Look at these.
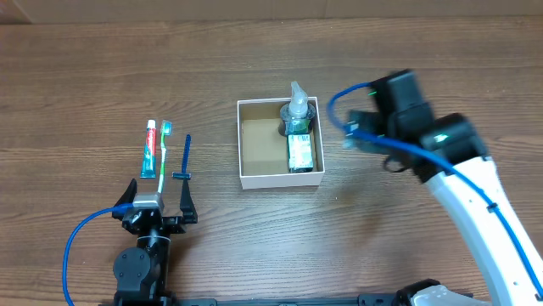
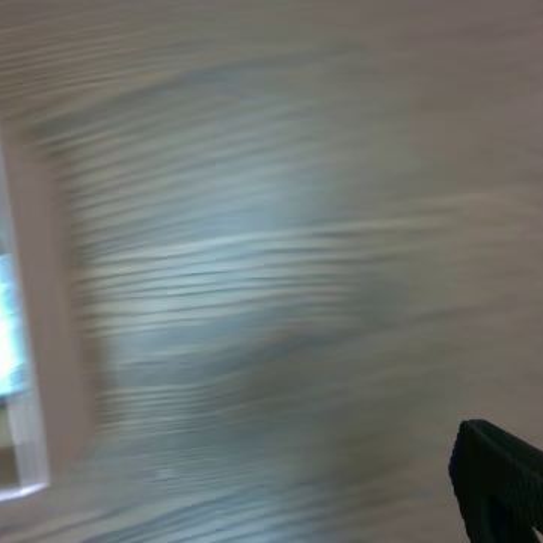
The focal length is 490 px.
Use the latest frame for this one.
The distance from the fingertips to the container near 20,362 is 16.3 centimetres.
